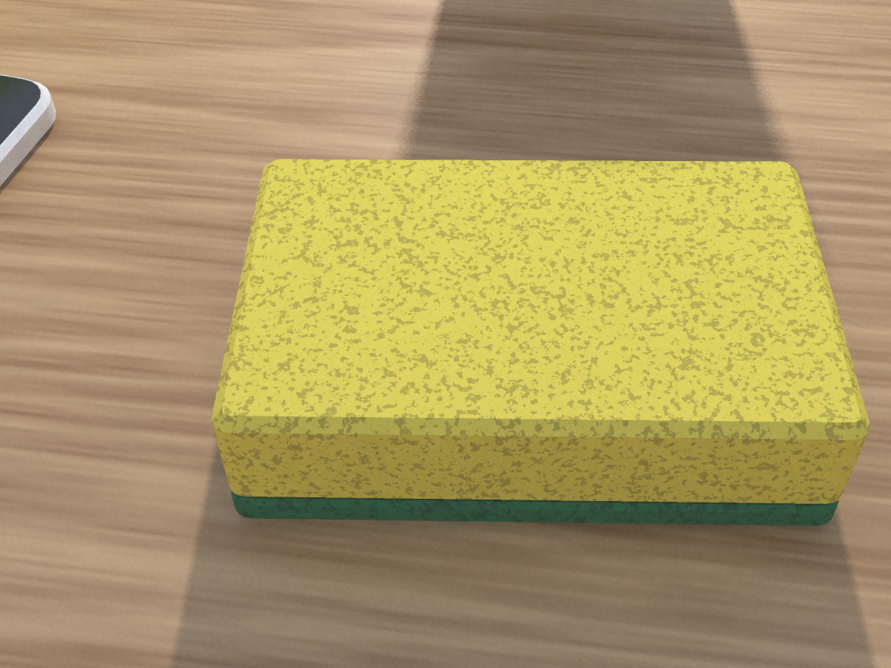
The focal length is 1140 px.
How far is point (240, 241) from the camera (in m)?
0.258
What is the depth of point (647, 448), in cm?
18.8
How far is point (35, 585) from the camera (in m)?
0.199
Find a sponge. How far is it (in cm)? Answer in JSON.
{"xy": [536, 346], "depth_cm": 19.7}
